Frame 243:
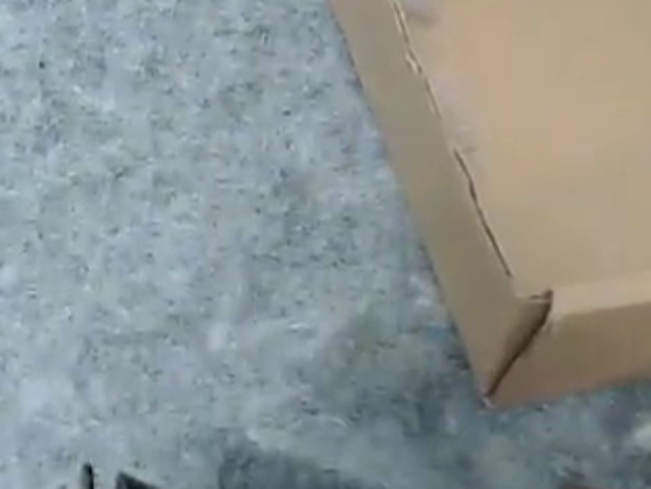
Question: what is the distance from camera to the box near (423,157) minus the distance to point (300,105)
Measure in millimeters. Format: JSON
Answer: {"answer_mm": -32}

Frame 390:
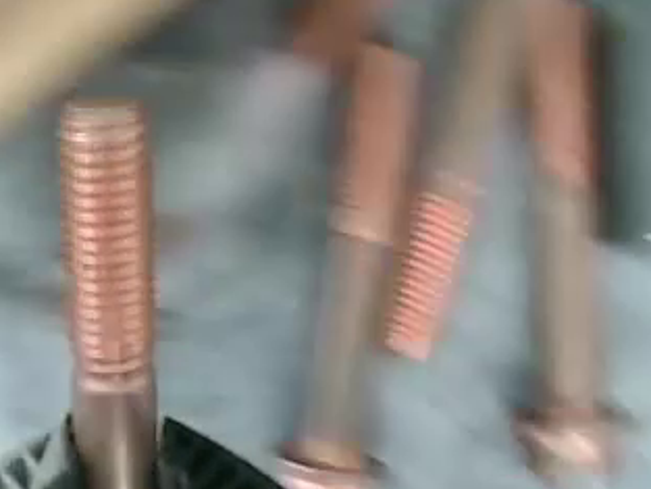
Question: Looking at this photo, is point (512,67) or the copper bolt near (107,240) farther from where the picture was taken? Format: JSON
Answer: {"answer": "point (512,67)"}

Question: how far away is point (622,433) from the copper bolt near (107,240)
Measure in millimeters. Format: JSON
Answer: {"answer_mm": 105}

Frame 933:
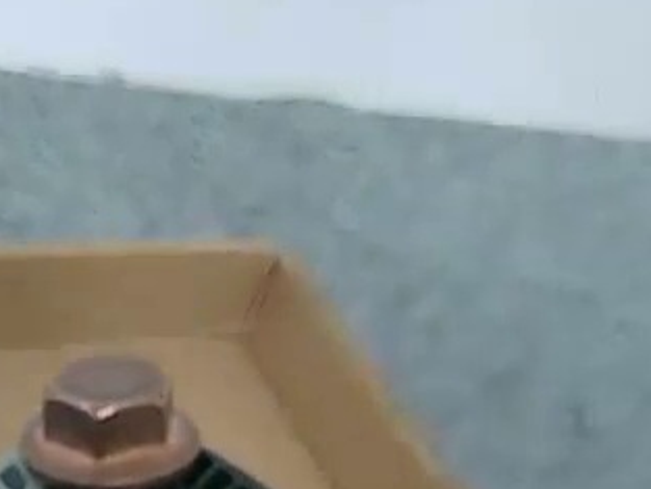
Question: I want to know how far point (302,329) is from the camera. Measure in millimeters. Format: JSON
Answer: {"answer_mm": 329}

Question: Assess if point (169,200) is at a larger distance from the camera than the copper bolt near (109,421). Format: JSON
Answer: {"answer": true}

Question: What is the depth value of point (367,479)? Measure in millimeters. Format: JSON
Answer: {"answer_mm": 300}

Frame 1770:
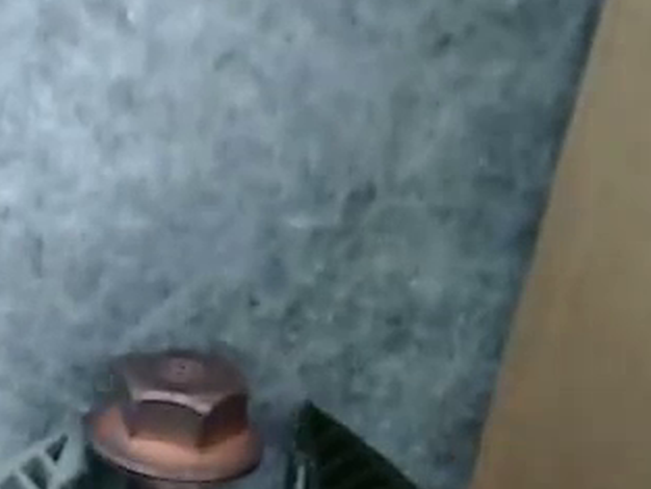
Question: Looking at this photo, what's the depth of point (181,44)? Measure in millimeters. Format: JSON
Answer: {"answer_mm": 111}

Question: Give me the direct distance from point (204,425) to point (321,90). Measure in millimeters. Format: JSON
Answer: {"answer_mm": 42}

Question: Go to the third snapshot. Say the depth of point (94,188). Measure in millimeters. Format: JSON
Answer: {"answer_mm": 392}

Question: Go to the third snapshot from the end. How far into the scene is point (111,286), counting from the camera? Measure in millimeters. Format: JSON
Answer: {"answer_mm": 112}

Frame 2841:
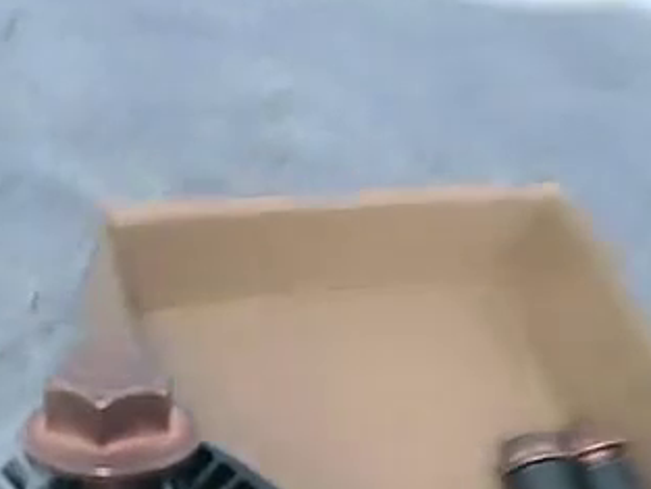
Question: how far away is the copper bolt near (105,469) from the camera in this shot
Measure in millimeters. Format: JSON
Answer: {"answer_mm": 102}

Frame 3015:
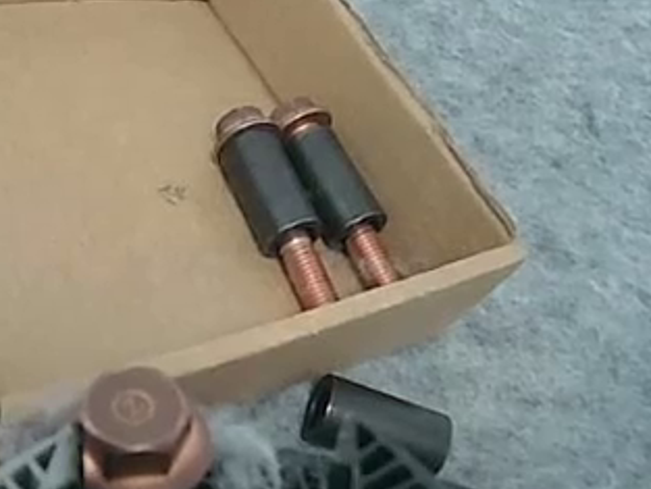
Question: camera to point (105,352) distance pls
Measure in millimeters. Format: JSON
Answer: {"answer_mm": 219}

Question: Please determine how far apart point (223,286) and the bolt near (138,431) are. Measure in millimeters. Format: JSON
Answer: {"answer_mm": 141}

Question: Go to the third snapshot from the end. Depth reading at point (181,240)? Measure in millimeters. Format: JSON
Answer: {"answer_mm": 114}

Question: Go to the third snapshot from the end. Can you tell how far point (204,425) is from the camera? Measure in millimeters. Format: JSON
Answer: {"answer_mm": 102}

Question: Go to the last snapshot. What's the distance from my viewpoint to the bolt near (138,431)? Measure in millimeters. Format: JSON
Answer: {"answer_mm": 107}

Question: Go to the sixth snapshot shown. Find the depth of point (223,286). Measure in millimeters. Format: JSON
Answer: {"answer_mm": 247}

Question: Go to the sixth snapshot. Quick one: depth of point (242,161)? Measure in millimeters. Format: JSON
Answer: {"answer_mm": 265}

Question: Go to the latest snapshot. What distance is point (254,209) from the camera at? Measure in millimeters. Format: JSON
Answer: {"answer_mm": 261}

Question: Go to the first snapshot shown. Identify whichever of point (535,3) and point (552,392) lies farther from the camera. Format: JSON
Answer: {"answer": "point (535,3)"}

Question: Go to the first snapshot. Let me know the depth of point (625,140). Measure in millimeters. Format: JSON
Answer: {"answer_mm": 233}

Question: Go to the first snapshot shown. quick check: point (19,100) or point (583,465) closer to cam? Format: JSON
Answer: {"answer": "point (583,465)"}

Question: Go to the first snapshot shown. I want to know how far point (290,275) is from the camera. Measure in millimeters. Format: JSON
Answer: {"answer_mm": 208}

